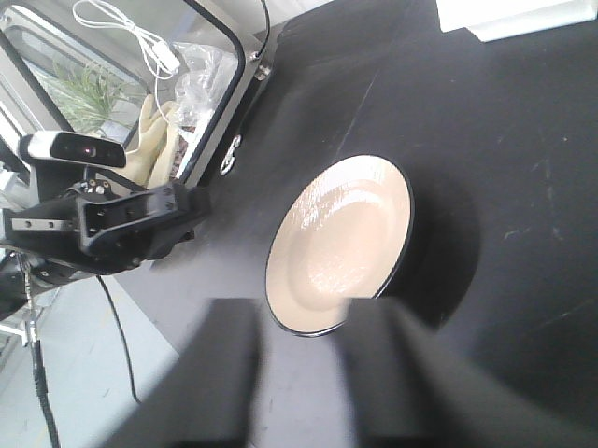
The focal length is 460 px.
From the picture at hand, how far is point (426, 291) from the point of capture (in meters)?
0.441

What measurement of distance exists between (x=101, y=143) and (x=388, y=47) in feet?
1.547

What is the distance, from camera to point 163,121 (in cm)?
93.8

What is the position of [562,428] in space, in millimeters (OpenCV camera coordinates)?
(38, 31, 67)

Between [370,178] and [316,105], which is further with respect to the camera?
[316,105]

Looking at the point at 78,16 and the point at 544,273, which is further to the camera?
the point at 78,16

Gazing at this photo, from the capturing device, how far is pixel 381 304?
4.40 inches

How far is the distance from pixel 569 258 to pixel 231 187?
623 mm

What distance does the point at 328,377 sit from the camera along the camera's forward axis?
0.477 metres

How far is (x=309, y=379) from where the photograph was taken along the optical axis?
496 millimetres

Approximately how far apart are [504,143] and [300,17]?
2.354 ft

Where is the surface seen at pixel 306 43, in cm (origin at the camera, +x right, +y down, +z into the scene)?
(1.7, -34.5, 94.5)

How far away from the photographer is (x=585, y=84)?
1.389ft

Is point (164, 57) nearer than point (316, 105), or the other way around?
point (316, 105)

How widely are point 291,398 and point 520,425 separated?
0.469 metres

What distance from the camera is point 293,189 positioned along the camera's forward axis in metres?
0.708

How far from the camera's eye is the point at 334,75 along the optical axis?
79.3cm
